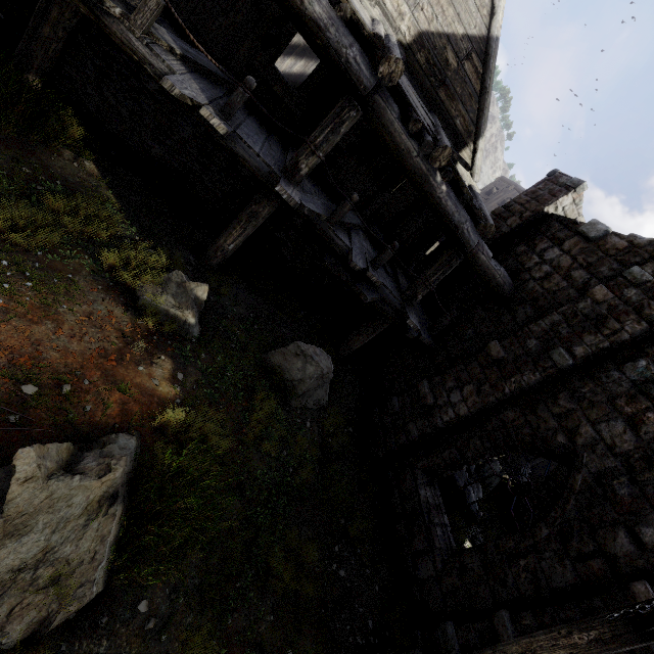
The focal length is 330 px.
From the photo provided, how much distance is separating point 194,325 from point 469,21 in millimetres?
8550

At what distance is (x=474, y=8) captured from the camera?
6.91m

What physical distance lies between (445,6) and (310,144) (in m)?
4.51

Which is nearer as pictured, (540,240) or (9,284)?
(9,284)

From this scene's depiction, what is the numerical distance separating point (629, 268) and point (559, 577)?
6354 millimetres

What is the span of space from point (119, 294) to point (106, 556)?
3.48 metres

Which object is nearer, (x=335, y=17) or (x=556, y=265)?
(x=335, y=17)

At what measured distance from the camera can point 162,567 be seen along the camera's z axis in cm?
317

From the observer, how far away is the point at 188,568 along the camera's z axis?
383cm

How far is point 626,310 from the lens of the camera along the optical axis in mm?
6430

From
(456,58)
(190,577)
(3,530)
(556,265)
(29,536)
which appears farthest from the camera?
(556,265)

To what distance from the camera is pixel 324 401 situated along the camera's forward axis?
768 cm

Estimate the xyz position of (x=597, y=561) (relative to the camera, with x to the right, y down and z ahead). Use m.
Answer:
(4.22, 3.66, 5.11)

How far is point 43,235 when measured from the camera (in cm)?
464

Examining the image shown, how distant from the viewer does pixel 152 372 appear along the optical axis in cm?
462

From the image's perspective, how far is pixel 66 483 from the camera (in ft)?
9.16

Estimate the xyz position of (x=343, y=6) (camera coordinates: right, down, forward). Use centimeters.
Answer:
(26, -500, 510)

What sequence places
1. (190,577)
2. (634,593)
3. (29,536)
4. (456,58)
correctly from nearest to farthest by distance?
(29,536) < (190,577) < (634,593) < (456,58)

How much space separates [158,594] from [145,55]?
23.5 ft

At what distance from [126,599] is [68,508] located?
1.25 meters

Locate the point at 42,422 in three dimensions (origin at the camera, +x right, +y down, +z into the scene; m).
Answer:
(-2.93, 0.98, 3.37)

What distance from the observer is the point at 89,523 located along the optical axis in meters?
3.02
